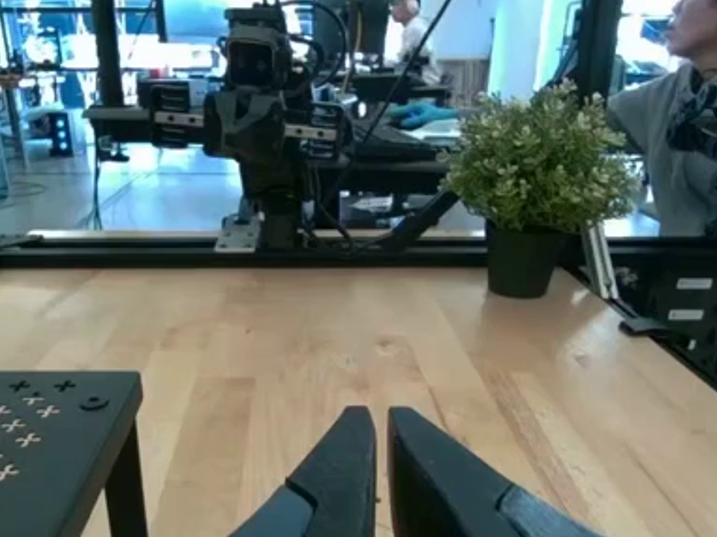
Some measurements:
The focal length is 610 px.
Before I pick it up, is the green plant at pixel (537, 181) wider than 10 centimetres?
Yes
